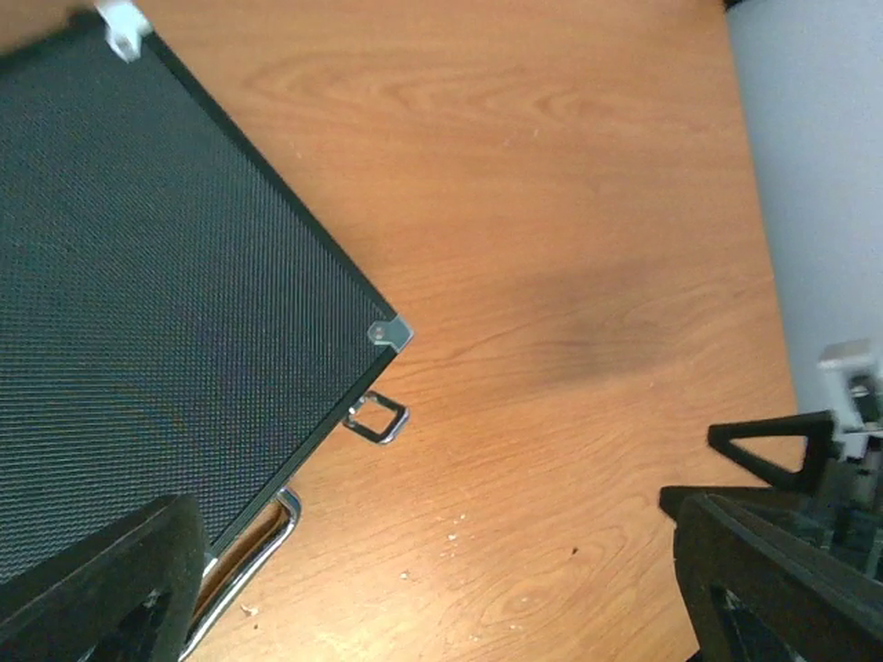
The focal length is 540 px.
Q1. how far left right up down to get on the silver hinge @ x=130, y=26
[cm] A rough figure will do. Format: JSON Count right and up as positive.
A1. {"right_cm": -13, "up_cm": 10}

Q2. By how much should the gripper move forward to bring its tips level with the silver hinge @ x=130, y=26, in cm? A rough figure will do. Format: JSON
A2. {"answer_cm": 19}

